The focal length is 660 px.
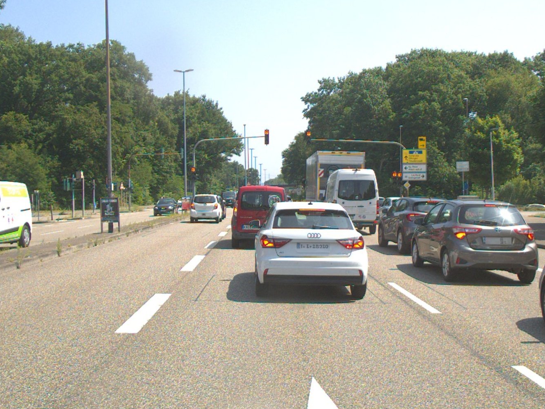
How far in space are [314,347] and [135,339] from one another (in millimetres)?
1932

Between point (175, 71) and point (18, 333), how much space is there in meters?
43.6

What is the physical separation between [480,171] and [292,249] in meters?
48.1

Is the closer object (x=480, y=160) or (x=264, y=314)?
(x=264, y=314)

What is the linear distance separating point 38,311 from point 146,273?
14.6 ft

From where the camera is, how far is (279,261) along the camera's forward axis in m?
9.63

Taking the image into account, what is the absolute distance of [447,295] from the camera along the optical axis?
10468 millimetres

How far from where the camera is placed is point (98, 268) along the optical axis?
13.6m

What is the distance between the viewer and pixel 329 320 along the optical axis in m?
8.26

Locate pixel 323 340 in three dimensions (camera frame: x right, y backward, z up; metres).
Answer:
(0.55, -7.12, -1.39)

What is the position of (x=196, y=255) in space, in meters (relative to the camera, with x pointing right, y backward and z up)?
(-1.90, -16.59, -1.22)

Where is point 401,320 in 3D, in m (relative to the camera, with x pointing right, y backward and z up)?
(1.60, -8.21, -1.37)

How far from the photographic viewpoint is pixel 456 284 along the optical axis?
11.9m

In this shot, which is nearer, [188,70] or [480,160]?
[188,70]

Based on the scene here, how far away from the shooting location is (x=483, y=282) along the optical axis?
40.3 feet

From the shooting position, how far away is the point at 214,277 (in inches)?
487

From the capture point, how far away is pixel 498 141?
53.5 metres

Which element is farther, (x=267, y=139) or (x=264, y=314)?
(x=267, y=139)

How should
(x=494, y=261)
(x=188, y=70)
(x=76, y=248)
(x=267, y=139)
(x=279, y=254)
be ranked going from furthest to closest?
1. (x=267, y=139)
2. (x=188, y=70)
3. (x=76, y=248)
4. (x=494, y=261)
5. (x=279, y=254)

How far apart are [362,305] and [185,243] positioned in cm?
1229

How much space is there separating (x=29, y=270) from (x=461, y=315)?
27.6 feet

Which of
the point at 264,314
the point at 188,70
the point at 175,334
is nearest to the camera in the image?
the point at 175,334

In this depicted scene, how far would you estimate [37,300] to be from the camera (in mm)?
9582
